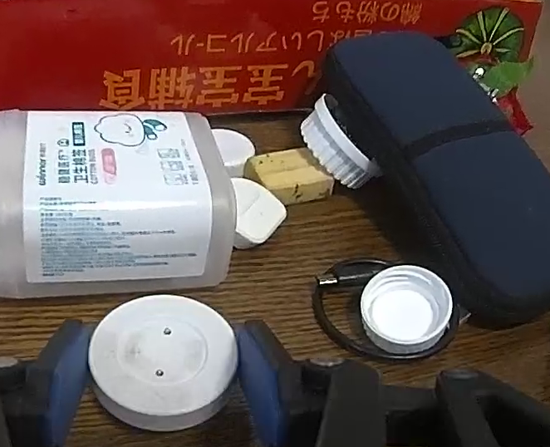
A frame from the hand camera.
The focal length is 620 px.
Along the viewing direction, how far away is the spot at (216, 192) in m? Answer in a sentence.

I'd say 0.184 m.

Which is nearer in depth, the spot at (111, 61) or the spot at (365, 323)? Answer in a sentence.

The spot at (365, 323) is closer to the camera.

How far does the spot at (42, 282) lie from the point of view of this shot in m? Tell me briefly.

About 0.175 m.

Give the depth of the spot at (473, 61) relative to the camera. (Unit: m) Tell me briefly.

Around 0.312 m.

